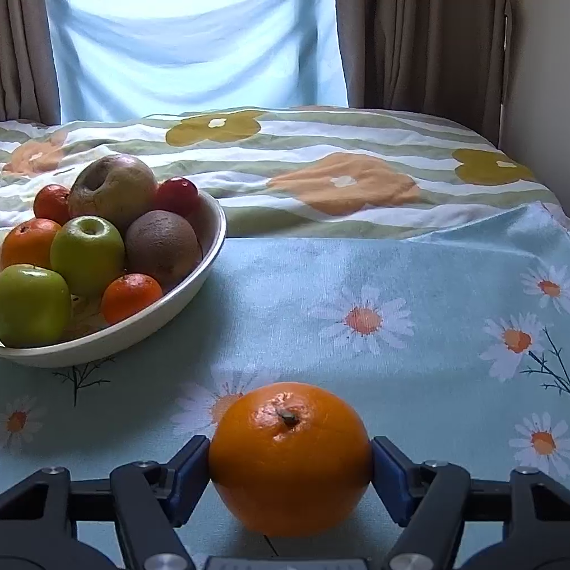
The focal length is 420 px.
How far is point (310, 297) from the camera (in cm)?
26.1
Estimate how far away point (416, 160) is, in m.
0.834
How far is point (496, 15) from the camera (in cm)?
85.6
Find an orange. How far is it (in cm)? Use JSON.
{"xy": [291, 457], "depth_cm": 11.5}
